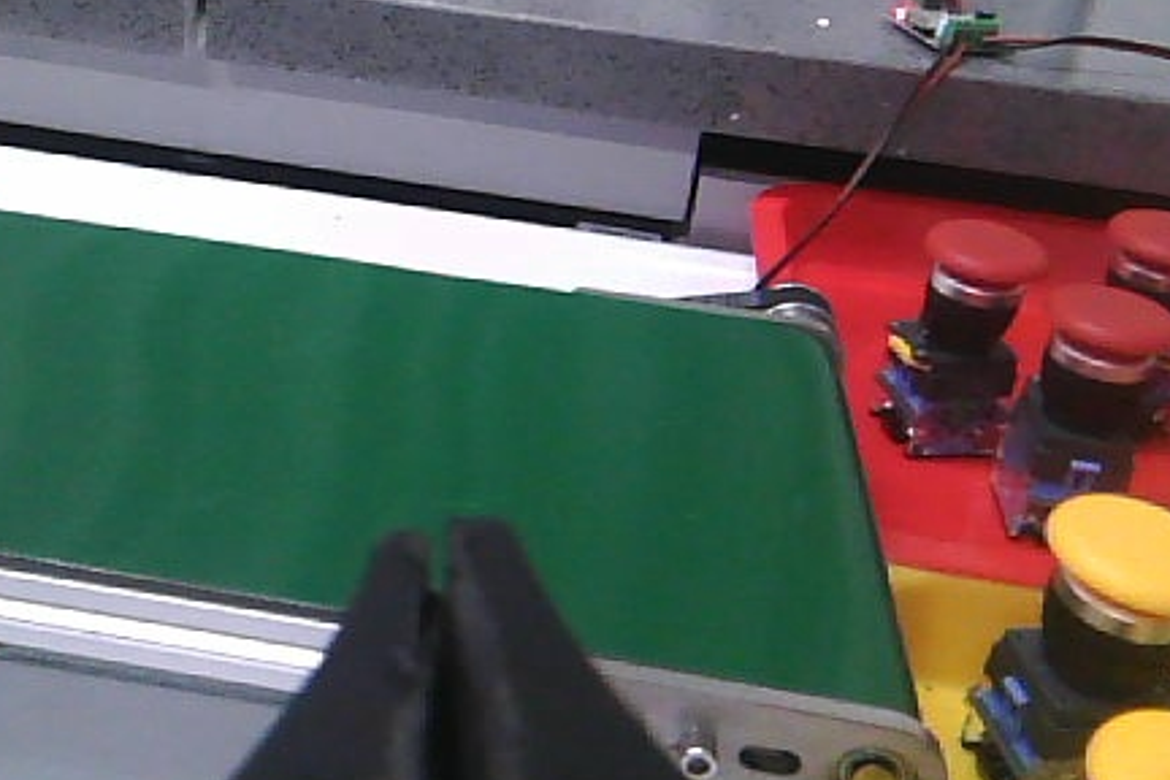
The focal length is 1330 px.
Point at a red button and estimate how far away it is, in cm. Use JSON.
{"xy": [987, 255], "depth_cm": 42.4}
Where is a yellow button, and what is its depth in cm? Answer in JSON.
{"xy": [1125, 548], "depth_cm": 29.5}
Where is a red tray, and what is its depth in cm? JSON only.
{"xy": [938, 515], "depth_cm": 42.8}
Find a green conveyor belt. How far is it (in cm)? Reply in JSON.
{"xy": [23, 385], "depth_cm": 33.0}
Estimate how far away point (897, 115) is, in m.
0.527
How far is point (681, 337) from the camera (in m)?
0.379
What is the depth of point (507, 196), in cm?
61.2
